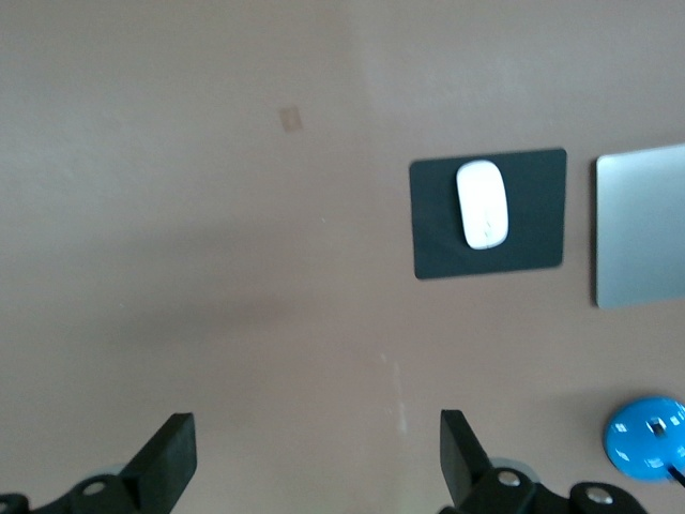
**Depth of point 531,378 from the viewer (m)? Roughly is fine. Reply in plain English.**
0.61 m.

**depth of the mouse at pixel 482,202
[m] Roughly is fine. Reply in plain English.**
Looks like 0.54 m.

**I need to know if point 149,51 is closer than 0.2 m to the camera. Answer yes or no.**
No.

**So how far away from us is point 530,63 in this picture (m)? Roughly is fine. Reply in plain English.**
Roughly 0.50 m from the viewpoint.

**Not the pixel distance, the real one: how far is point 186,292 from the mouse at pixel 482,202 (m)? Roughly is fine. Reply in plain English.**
I get 0.42 m.

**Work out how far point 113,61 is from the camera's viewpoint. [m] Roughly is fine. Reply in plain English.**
Maybe 0.49 m.

